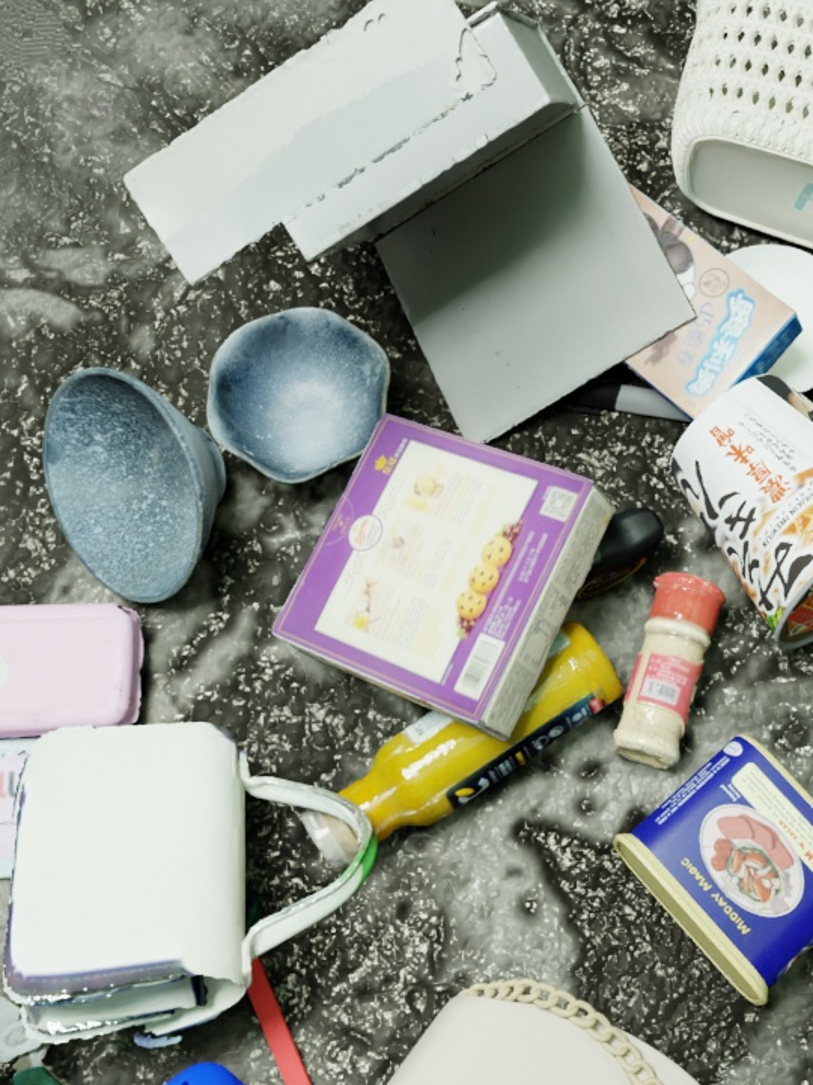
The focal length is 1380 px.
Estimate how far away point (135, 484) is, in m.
0.77
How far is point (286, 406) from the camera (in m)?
0.80
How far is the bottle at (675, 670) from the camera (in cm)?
79.4
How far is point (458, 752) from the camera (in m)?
0.74
